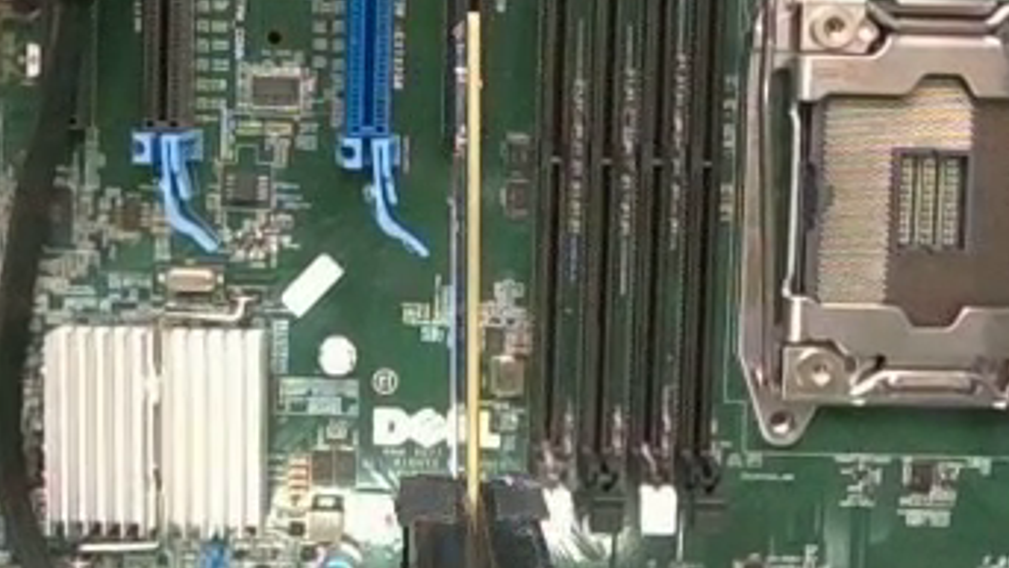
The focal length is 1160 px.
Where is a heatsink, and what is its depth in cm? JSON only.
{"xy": [154, 431], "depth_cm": 23.4}
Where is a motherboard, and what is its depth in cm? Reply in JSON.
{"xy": [639, 48], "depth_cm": 23.6}
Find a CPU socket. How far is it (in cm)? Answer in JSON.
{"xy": [928, 166], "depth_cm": 23.6}
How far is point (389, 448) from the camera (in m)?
0.242
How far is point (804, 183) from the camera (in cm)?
23.6
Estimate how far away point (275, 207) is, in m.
0.240
